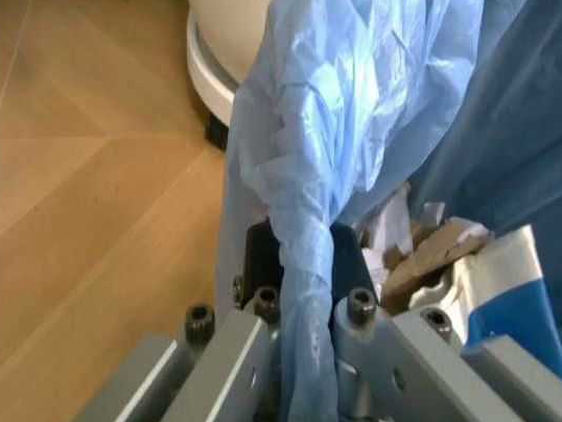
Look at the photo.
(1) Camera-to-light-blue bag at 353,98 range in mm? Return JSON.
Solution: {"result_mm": 101}
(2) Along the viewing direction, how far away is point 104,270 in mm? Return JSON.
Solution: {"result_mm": 507}
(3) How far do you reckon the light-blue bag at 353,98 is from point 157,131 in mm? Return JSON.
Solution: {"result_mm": 607}
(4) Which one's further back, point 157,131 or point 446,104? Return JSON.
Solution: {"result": "point 157,131"}
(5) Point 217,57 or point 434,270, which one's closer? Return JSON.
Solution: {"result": "point 434,270"}
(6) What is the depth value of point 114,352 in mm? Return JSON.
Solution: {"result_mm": 461}
